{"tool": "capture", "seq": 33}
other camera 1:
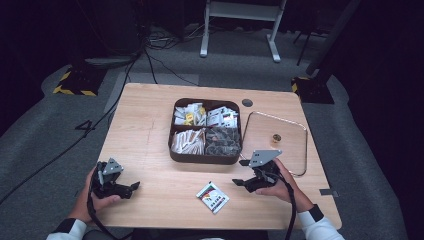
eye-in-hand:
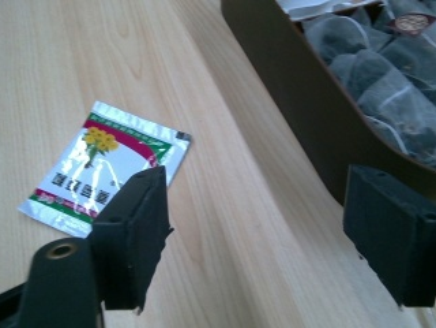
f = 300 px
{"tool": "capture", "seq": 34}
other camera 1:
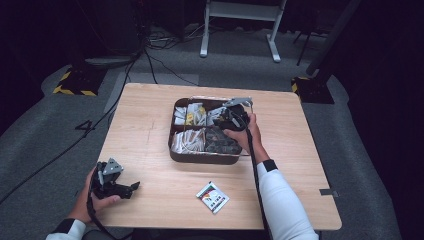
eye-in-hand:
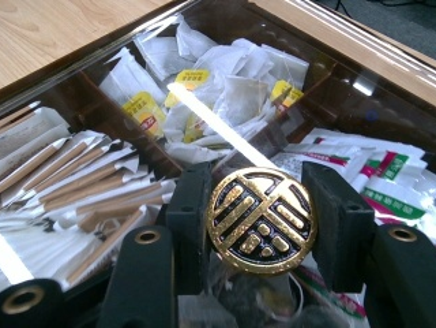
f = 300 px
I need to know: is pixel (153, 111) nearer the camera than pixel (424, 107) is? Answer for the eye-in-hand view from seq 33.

no

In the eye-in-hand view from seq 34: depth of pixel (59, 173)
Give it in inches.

About 7.0in.

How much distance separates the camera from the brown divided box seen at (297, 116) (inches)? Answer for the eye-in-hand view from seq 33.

Approximately 7.3in.

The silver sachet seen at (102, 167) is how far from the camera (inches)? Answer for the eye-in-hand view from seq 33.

Roughly 7.4in.

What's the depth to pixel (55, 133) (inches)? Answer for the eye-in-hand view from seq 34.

It's 7.4in away.

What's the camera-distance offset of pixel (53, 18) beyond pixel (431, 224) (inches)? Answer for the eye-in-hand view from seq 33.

It's 7.7in deeper.

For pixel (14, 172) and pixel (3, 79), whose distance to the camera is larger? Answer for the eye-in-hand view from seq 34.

It's pixel (3, 79).

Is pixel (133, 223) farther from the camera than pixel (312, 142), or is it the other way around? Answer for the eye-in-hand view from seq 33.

Pixel (312, 142) is the farther one.

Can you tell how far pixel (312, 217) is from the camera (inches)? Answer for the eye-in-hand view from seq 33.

The depth is 6.7in.

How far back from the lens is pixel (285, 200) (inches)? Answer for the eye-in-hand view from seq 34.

I'd estimate 3.5in.

